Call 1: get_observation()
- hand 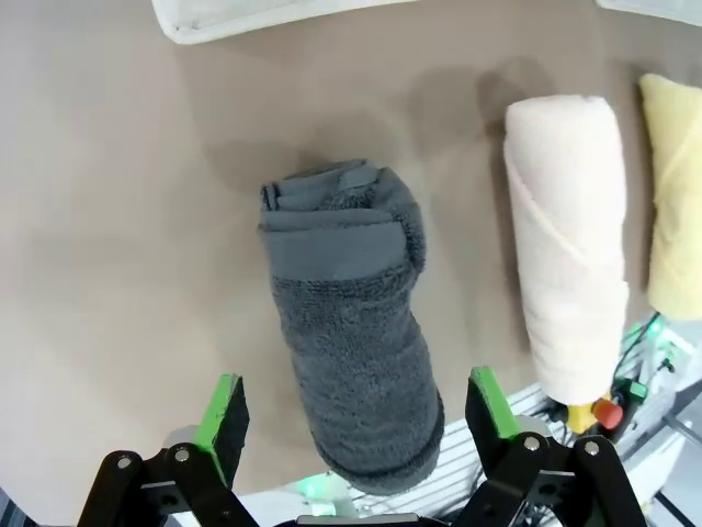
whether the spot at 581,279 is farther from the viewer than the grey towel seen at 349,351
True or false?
true
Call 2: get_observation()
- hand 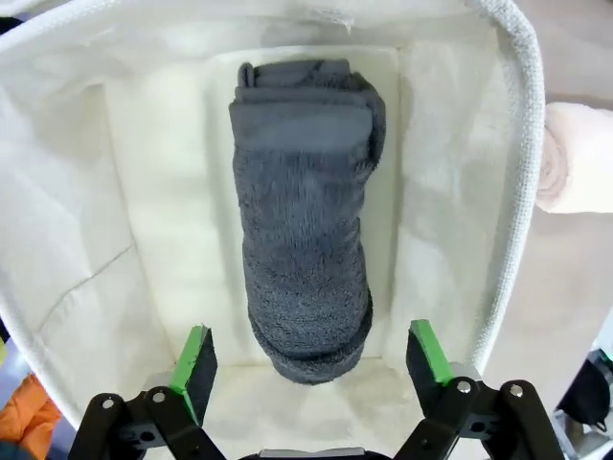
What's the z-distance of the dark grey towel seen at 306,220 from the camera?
169mm
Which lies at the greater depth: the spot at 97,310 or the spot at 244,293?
the spot at 244,293
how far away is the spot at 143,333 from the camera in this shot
246mm
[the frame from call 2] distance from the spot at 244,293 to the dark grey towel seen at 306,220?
123mm
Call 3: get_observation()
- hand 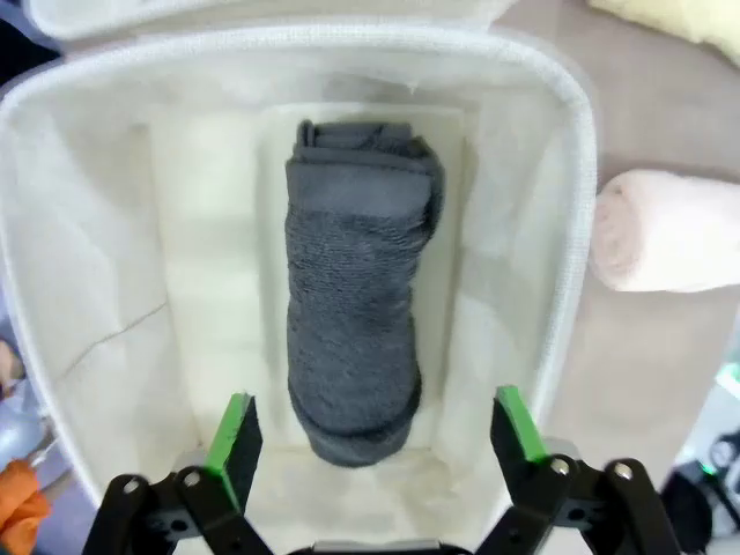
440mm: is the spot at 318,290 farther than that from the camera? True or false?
false
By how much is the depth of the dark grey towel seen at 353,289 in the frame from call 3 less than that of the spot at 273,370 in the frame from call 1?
52mm
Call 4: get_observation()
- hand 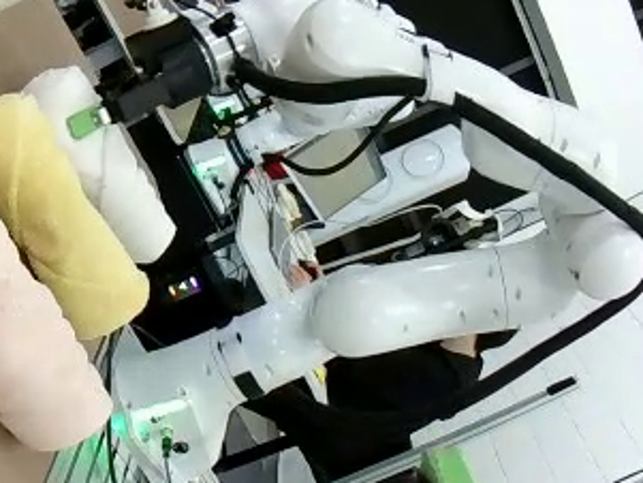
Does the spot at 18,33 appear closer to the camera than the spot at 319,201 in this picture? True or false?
true
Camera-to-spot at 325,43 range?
749mm
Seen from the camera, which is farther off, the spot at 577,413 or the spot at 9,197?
the spot at 577,413
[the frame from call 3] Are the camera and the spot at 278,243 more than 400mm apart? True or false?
false
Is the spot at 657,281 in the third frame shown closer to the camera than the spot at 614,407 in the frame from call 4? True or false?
true
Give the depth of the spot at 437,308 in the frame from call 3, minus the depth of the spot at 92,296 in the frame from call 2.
92mm
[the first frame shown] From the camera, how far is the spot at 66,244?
194mm
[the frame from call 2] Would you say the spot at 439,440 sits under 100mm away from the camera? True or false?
true
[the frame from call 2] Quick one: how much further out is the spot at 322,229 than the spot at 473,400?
86mm
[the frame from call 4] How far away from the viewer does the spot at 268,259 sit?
2371mm
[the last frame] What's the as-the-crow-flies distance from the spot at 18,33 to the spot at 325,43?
364mm
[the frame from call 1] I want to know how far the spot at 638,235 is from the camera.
309mm
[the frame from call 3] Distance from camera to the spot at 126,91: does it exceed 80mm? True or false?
true
